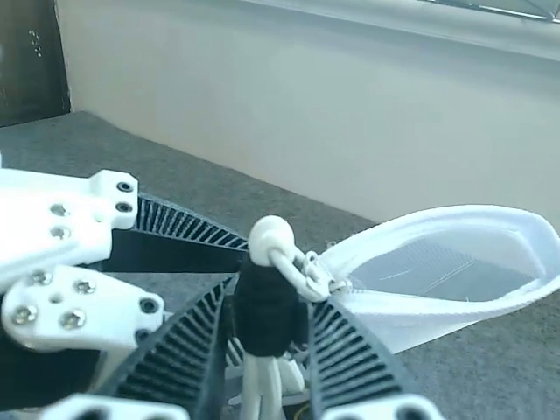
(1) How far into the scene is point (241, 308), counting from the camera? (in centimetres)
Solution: 10.8 centimeters
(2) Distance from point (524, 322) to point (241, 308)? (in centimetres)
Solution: 40.9 centimeters
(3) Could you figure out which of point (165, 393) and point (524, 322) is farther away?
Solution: Point (524, 322)
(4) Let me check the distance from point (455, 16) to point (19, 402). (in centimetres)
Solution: 42.9 centimeters
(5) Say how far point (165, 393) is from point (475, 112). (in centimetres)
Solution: 44.7 centimeters
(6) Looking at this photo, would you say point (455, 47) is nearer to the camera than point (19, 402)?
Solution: No
